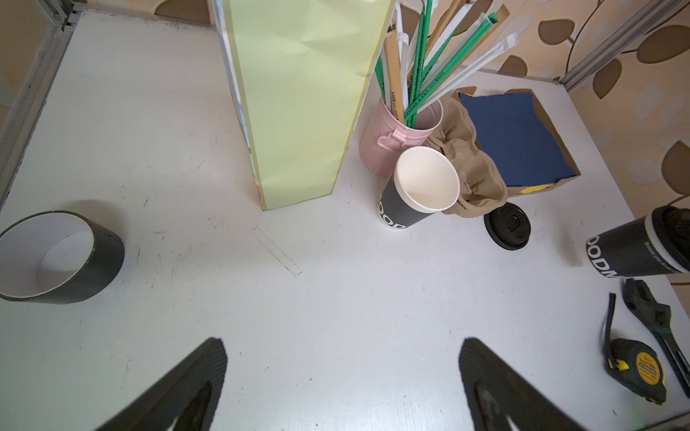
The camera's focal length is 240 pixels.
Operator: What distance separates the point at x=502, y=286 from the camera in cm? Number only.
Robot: 40.3
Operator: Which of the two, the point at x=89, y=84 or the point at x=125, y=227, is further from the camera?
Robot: point at x=89, y=84
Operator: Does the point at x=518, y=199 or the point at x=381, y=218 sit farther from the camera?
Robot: point at x=518, y=199
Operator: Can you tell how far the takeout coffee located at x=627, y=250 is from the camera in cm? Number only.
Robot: 35.5
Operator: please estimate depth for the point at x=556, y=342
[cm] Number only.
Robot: 38.9
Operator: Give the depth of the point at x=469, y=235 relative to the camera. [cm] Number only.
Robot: 42.4
